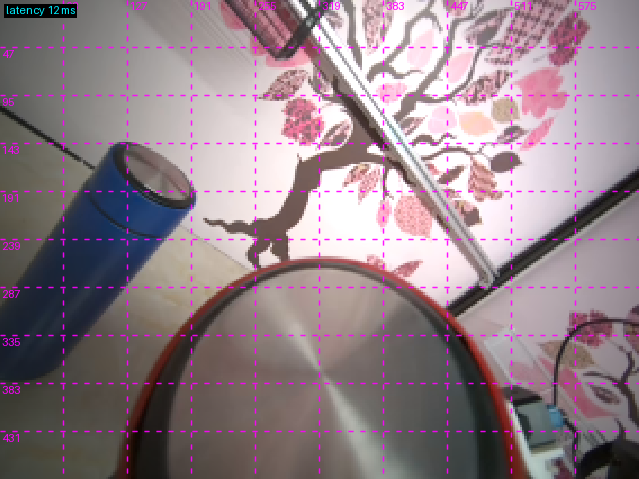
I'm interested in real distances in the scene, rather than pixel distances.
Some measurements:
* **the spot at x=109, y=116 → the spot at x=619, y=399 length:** 1096 mm
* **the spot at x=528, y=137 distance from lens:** 605 mm
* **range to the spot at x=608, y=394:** 586 mm
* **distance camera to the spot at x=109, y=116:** 434 mm
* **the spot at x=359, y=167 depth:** 576 mm
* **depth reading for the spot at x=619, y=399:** 572 mm
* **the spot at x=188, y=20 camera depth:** 392 mm
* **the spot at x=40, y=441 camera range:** 223 mm
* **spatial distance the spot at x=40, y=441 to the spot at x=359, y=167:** 564 mm
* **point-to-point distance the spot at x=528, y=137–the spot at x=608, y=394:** 539 mm
